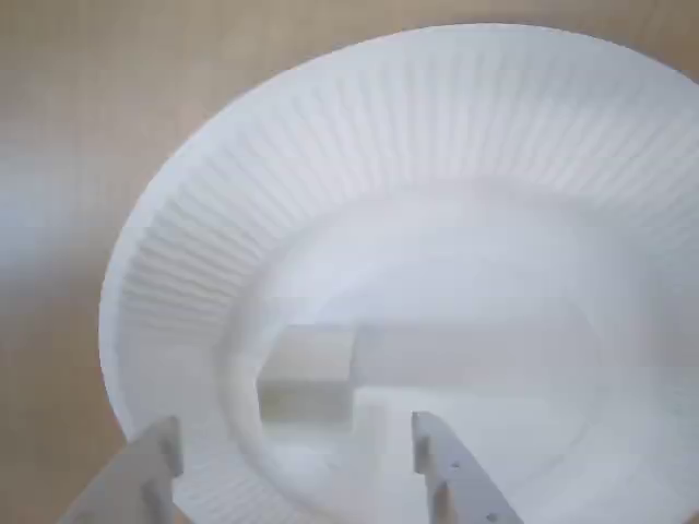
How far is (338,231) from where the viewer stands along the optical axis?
137 millimetres

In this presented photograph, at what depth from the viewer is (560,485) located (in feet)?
0.525

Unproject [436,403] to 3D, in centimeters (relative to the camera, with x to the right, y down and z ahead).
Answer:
(1.1, 3.8, 15.5)

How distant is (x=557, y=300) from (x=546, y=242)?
1.6cm

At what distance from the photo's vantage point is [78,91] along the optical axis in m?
0.132

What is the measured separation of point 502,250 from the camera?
0.453 ft

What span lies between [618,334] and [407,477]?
7.3 cm

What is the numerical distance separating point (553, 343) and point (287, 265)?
0.069m

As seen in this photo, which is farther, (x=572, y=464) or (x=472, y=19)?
(x=572, y=464)

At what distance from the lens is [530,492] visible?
163 millimetres

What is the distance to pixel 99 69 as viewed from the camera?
130mm

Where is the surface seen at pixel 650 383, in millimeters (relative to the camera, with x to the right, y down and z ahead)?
(68, 33, 142)

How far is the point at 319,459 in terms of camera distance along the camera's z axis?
166 millimetres

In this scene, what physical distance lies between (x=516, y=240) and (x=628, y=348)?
43mm

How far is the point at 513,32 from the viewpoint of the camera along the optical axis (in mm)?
100

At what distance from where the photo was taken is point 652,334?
137 mm

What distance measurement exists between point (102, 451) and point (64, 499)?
4.8 cm

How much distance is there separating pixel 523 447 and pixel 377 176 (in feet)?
0.289

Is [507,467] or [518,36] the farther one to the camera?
[507,467]

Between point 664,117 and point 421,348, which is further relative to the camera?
point 421,348

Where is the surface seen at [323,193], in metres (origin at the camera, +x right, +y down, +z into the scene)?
(-0.015, -0.014, 0.130)
